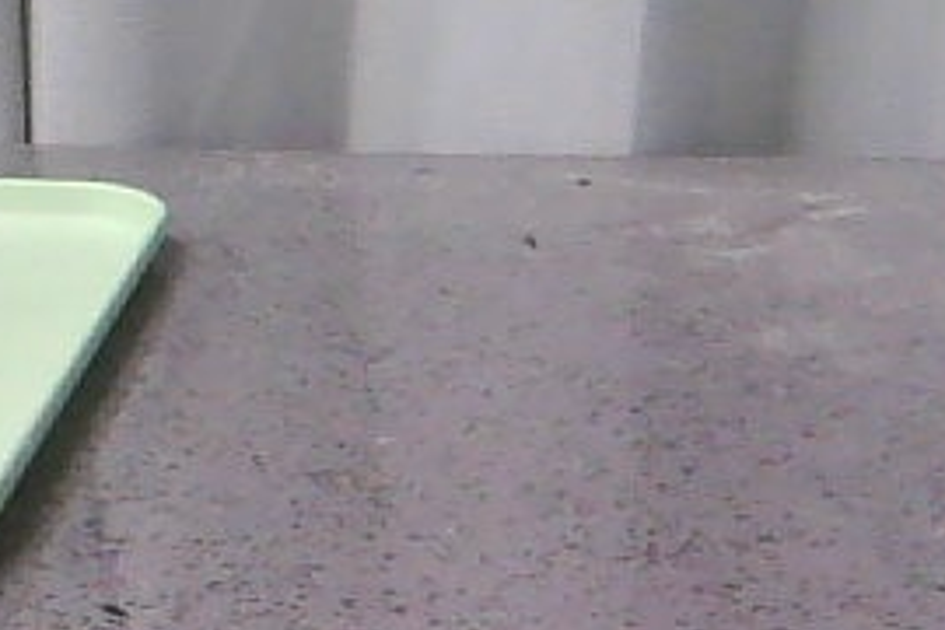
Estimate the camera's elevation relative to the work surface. ~6.3 inches
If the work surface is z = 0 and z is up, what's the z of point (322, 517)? ~0.0 inches
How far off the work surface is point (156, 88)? ~0.7 inches
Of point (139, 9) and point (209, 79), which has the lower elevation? Point (209, 79)
